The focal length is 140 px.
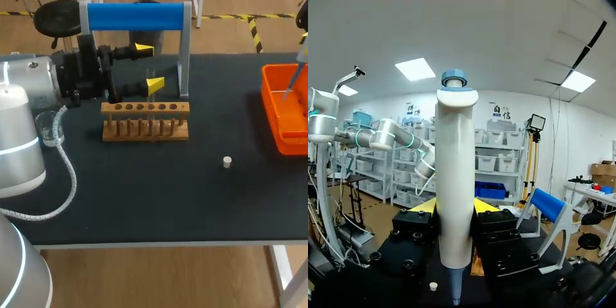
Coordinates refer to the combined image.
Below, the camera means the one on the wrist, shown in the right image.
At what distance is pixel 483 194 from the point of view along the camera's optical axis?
201.2 centimetres

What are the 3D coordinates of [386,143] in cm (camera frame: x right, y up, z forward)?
(-41.1, 5.2, 65.1)

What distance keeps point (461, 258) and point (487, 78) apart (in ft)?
8.735

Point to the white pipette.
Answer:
[456, 186]

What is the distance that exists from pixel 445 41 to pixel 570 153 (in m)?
3.195

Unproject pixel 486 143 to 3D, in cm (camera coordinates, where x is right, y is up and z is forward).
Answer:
(41.4, 17.7, 224.2)

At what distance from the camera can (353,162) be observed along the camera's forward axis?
2.635 metres

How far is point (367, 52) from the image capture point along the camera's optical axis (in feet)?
4.288

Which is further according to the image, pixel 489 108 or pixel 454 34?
pixel 489 108

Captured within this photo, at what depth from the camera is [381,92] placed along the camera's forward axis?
2.895 metres

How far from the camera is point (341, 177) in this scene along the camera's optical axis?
981 millimetres

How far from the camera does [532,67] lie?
5.438 feet

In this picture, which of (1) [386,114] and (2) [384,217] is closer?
(2) [384,217]

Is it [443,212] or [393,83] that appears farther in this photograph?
[393,83]

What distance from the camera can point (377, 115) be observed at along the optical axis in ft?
10.323

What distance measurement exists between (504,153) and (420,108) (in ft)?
6.838

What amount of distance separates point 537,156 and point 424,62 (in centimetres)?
247.0

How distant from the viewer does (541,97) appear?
2477 mm
